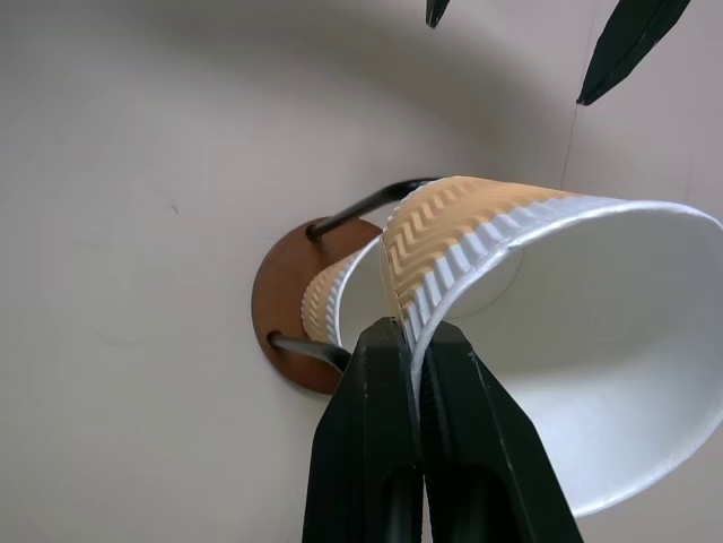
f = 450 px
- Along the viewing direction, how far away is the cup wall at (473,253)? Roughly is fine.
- 7 centimetres.
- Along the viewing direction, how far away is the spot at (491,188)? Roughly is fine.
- 10 centimetres.
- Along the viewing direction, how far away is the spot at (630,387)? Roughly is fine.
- 10 centimetres.
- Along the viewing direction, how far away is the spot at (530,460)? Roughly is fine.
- 6 centimetres.
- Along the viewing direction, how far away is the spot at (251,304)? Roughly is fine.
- 25 centimetres.
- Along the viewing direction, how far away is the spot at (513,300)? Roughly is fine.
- 13 centimetres.
